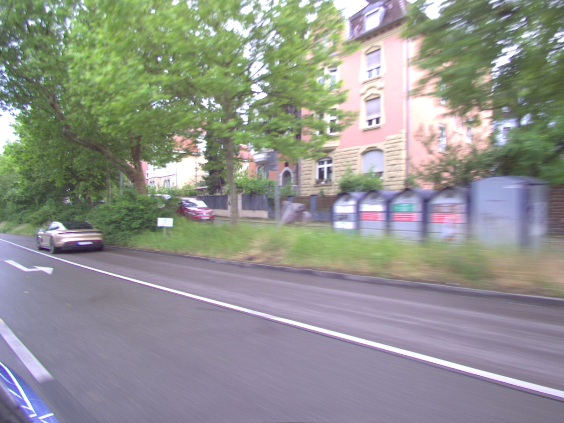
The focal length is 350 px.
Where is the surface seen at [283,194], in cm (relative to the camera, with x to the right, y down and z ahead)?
(12, -122, 2585)

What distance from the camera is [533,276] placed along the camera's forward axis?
18.4ft

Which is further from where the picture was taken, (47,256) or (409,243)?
(47,256)

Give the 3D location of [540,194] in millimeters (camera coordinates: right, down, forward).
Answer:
(5561, -348, 7322)

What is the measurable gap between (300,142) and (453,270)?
6935 mm

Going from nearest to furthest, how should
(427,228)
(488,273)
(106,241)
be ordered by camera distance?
(488,273)
(427,228)
(106,241)

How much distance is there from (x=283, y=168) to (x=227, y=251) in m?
23.9

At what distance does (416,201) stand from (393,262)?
2163 millimetres

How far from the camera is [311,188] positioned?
27359mm

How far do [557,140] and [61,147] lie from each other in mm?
28285

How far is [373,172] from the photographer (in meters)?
20.1

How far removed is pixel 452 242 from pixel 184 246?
9.64m

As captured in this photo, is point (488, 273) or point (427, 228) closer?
point (488, 273)

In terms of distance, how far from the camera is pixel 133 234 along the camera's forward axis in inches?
683

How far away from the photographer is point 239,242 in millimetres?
11700

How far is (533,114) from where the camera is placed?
7.96 metres

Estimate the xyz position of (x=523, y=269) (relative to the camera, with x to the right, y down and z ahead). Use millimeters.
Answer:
(4123, 957, 5841)

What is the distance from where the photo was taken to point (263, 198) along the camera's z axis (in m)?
27.5

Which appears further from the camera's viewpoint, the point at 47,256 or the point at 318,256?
the point at 47,256

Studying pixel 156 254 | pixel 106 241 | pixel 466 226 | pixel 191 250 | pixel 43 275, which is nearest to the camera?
pixel 466 226

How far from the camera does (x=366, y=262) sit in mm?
7881

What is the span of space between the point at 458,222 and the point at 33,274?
10917mm

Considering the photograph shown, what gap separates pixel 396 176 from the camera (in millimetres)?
21427
